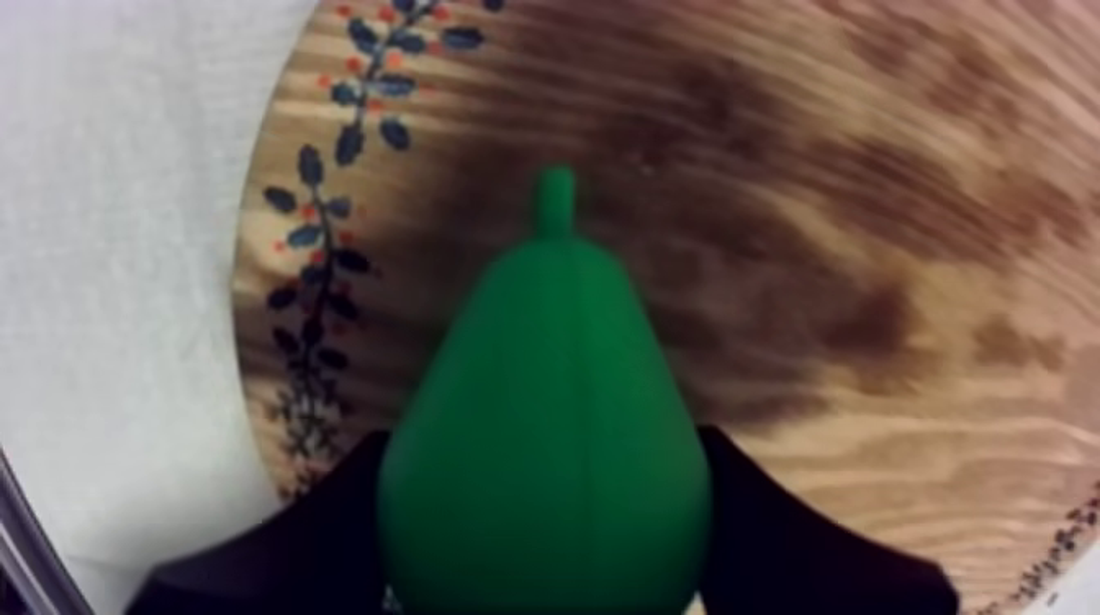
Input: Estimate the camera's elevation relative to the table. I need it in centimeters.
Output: 12.7
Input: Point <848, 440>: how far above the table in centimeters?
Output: 0.0
